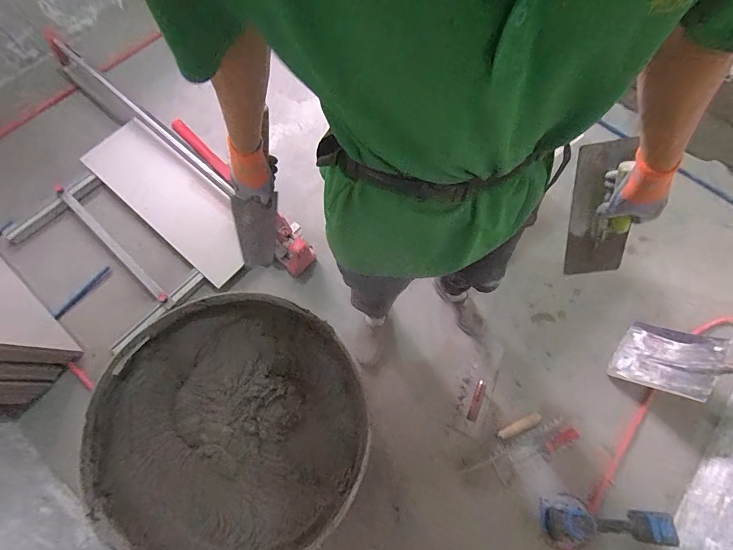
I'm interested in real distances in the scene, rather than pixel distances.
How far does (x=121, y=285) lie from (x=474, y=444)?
51.53 inches

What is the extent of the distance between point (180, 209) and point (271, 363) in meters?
1.005

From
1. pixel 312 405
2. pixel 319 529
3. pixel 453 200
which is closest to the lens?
pixel 453 200

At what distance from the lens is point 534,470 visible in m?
1.115

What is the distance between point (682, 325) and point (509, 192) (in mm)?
1288

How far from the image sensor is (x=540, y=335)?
133.0 centimetres

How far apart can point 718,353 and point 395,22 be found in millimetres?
1349

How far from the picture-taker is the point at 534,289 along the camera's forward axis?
4.518 ft

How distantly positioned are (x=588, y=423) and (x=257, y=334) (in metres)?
1.019

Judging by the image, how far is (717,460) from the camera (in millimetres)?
1098

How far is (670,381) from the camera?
3.697 feet

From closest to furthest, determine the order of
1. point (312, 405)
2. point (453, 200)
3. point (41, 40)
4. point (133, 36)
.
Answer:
point (453, 200) < point (312, 405) < point (41, 40) < point (133, 36)

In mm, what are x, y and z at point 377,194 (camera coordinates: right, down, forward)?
(14, -97, 453)

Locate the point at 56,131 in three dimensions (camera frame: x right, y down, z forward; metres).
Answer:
(-1.328, -0.616, 1.621)

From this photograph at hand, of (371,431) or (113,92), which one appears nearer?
(371,431)

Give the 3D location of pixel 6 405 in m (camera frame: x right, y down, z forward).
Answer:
(-1.015, 0.368, 1.067)

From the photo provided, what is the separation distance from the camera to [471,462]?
3.795 ft

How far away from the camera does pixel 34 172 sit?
1.539m

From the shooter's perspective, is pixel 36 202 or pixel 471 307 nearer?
pixel 471 307

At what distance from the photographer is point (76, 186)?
139.6 centimetres

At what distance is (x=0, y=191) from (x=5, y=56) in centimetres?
54.7

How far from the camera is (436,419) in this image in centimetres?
122.0

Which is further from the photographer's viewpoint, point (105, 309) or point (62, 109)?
point (62, 109)
